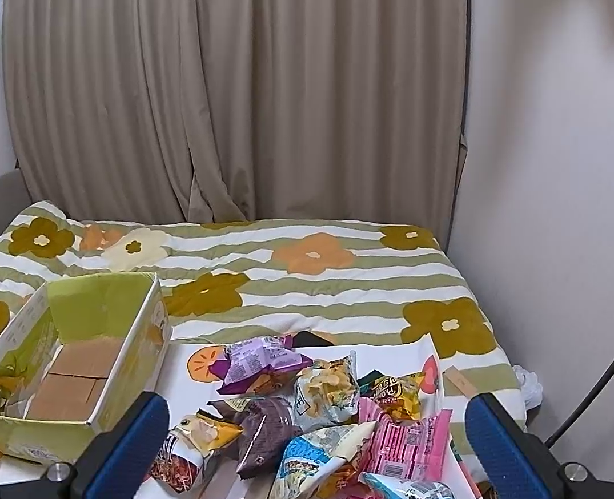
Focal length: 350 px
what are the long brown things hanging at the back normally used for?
blocking light and giving privacy
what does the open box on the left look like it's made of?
cardboard
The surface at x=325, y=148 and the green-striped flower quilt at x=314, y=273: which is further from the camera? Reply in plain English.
Comparing the surface at x=325, y=148 with the green-striped flower quilt at x=314, y=273, the object at greater depth is the surface at x=325, y=148.
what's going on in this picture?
a robot gripper is facing a pile of colorful snack packets and an open green box, with a flowery striped bed and closed curtains behind them.
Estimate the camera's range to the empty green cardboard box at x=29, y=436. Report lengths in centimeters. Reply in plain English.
The camera sees the empty green cardboard box at x=29, y=436 at a depth of 28 centimeters.
